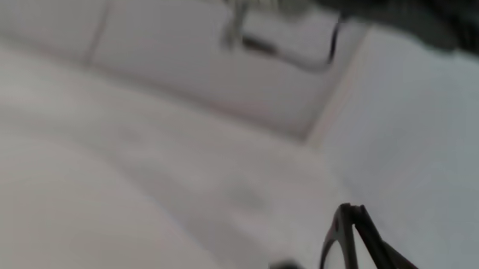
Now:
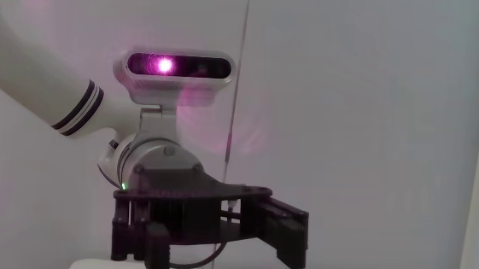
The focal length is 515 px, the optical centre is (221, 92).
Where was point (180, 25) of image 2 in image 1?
out of view
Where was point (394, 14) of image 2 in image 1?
out of view
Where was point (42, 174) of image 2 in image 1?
out of view
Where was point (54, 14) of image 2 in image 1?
out of view
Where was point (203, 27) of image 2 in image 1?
out of view
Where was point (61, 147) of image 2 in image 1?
out of view
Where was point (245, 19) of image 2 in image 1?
out of view
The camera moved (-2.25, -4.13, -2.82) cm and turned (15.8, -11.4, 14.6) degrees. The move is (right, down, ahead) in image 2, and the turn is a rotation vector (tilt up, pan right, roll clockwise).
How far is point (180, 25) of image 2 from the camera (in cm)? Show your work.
Same point in image 1: out of view, so can't triangulate
Depth ≈ 65.8 cm
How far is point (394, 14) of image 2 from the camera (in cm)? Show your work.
Same point in image 1: out of view, so can't triangulate
Depth ≈ 69.9 cm
